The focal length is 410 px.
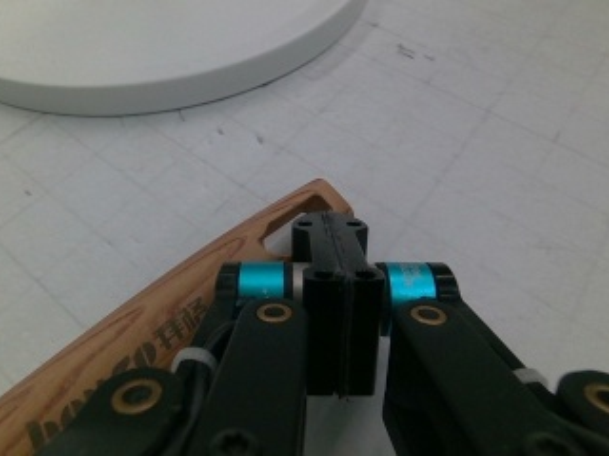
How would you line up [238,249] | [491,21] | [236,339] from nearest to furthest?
[236,339] < [238,249] < [491,21]

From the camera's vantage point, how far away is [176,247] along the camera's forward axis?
4.58 inches

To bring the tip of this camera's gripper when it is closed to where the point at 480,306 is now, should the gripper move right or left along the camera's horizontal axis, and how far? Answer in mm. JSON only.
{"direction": "right", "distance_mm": 42}

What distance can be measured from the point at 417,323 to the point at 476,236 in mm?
66

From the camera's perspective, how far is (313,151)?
0.451 feet

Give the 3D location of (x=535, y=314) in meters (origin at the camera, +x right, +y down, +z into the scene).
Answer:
(0.060, 0.023, 0.111)

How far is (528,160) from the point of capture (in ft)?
0.46

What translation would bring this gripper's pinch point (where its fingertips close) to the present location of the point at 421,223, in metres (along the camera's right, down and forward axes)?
(0.030, -0.009, 0.010)

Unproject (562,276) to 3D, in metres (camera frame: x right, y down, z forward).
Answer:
(0.071, 0.013, 0.117)

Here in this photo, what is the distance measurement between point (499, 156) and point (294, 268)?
0.09 metres

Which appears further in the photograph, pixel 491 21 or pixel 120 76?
pixel 491 21

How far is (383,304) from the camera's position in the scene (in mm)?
77

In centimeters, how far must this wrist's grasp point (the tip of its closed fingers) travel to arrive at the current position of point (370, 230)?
1.8

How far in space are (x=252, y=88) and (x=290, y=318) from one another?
0.365 feet

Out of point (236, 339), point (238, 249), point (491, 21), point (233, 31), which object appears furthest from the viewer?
point (491, 21)

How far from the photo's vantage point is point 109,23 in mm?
153

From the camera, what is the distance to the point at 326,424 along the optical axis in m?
0.09

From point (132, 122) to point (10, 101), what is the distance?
4.6cm

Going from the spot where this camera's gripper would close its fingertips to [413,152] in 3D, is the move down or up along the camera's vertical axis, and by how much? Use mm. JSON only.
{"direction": "up", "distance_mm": 32}

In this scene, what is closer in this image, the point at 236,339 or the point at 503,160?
the point at 236,339

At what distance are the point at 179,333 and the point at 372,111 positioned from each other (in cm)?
10.4

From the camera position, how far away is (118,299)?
0.11 meters

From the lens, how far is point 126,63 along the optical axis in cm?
14.0

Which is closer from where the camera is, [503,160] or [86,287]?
[86,287]

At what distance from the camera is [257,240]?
0.315ft

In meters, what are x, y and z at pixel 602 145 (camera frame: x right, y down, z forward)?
(0.101, -0.028, 0.144)
